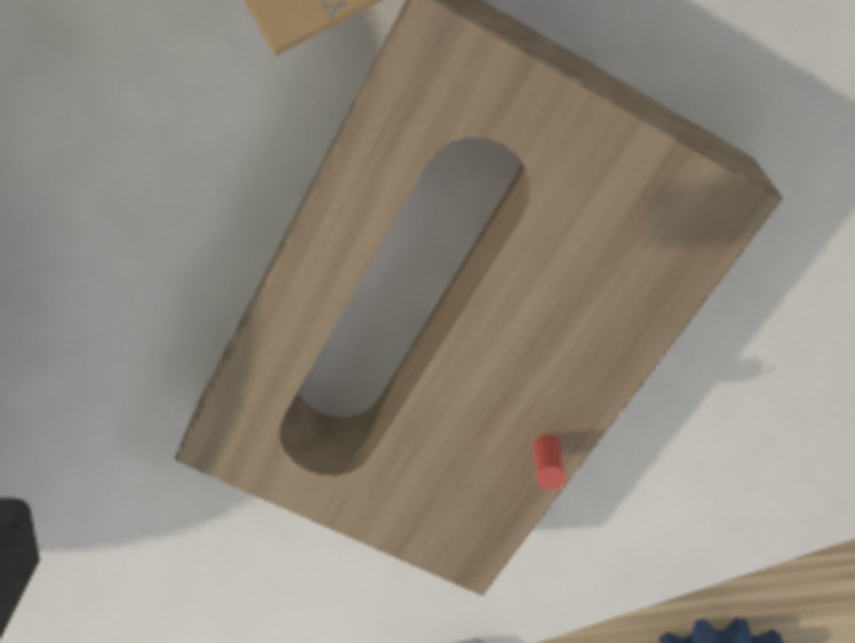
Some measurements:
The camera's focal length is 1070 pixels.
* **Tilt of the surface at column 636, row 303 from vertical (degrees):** 90°
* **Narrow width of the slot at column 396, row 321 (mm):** 17 mm
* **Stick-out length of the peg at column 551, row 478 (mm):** 10 mm
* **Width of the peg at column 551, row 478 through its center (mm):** 5 mm
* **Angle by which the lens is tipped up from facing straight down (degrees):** 27°
